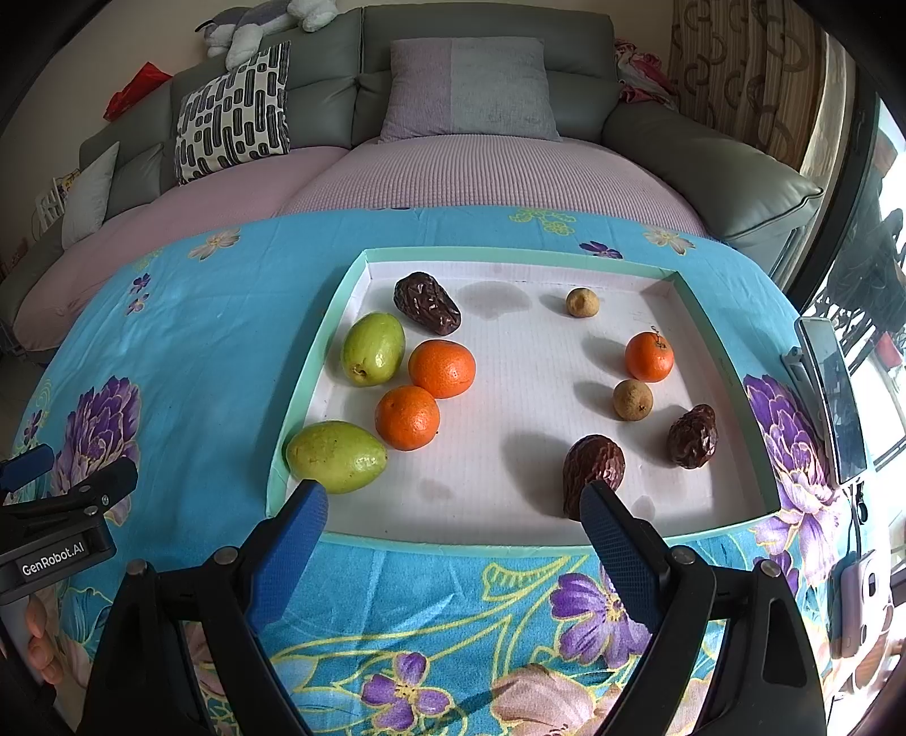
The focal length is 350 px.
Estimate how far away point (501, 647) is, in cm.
13.1
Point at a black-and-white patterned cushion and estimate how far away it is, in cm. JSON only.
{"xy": [249, 128], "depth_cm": 59.7}
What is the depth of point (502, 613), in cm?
14.2
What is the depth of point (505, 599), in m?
0.147
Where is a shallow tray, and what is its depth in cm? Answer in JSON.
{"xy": [488, 479], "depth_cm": 18.6}
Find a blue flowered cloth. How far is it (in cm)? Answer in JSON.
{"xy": [177, 369], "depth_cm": 24.2}
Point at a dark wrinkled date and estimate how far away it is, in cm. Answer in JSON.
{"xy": [419, 297], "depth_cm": 23.9}
